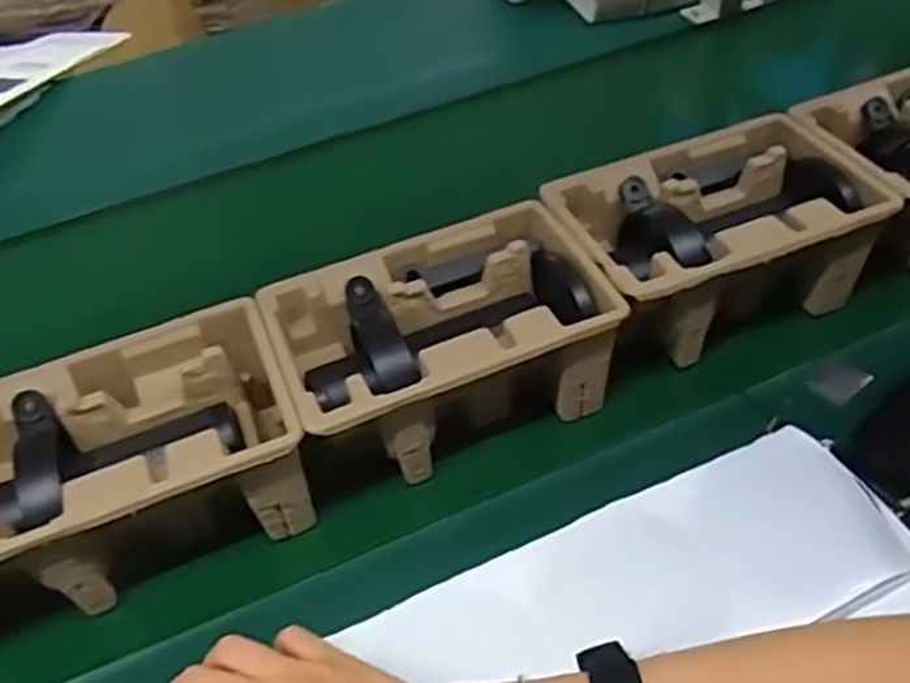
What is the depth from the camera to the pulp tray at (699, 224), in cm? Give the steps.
Opposite edges: (616, 289), (886, 184)
True span parallel to the image plane ≈ 22.5 cm
Span in the image = sqrt((886 - 616)^2 + (289 - 184)^2) = 290 px
Focal length ≈ 840 px
Depth = focal length * true span / span in the image = 840 * 22.5 / 290 = 65.2 cm
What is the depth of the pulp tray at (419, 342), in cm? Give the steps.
Opposite edges: (296, 410), (624, 299)
True span parallel to the image plane ≈ 24.9 cm
Span in the image = sqrt((624 - 296)^2 + (410 - 299)^2) = 346 px
Depth = focal length * true span / span in the image = 840 * 24.9 / 346 = 60.5 cm
